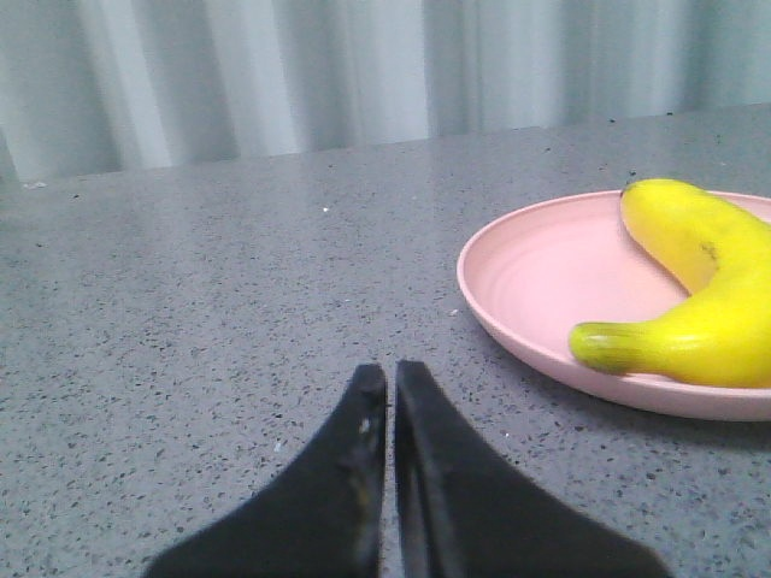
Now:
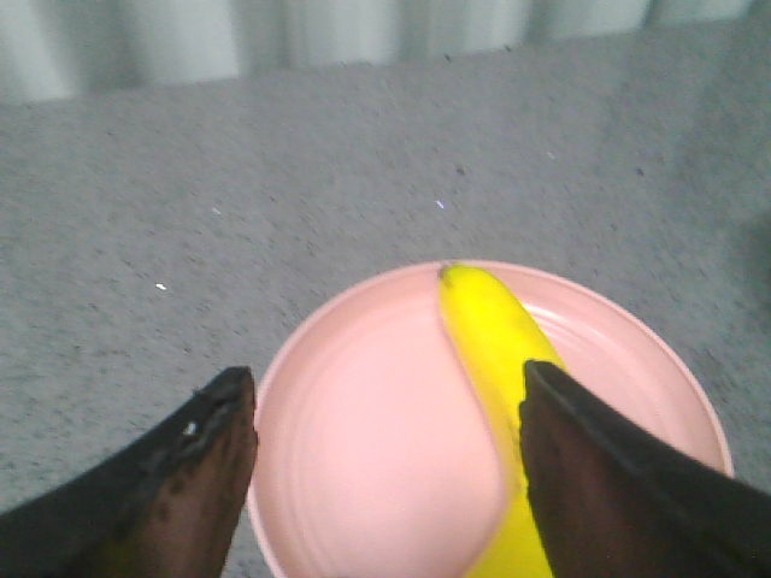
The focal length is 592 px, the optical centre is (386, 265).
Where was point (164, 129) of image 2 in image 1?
[372, 163]
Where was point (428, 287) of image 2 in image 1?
[610, 213]
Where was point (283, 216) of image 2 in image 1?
[472, 197]
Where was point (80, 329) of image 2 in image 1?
[312, 249]
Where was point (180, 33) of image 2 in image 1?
[388, 105]
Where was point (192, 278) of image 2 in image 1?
[398, 226]
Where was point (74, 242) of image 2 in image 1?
[306, 212]
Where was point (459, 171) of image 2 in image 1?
[631, 173]
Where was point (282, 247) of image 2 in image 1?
[472, 211]
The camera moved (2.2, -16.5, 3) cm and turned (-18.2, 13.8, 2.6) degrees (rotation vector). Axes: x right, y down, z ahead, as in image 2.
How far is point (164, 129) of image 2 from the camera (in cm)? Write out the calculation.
Same point in image 1: (372, 163)
Lens distortion: small
With the camera's turn undone = (372, 163) rotated by (18.2, -13.8, -2.6) degrees = (204, -55)
Disparity in y = -55 - 129 = -184 px
Pixels from centre = -55 - 265 = -320 px
Depth = (focal length * move down - pixels from centre * move ahead) / disparity = (592 * (-16.5) - (-320) * 3) / (-184) = (-9768 - (-960)) / (-184) = -8808 / (-184) = 47.9 cm
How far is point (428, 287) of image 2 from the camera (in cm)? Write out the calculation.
Same point in image 1: (610, 213)
Lens distortion: small
With the camera's turn undone = (610, 213) rotated by (18.2, -13.8, -2.6) degrees = (462, 12)
Disparity in y = 12 - 287 = -275 px
Pixels from centre = 12 - 265 = -253 px
Depth = (focal length * move down - pixels from centre * move ahead) / disparity = (592 * (-16.5) - (-253) * 3) / (-275) = (-9768 - (-759)) / (-275) = -9009 / (-275) = 32.8 cm
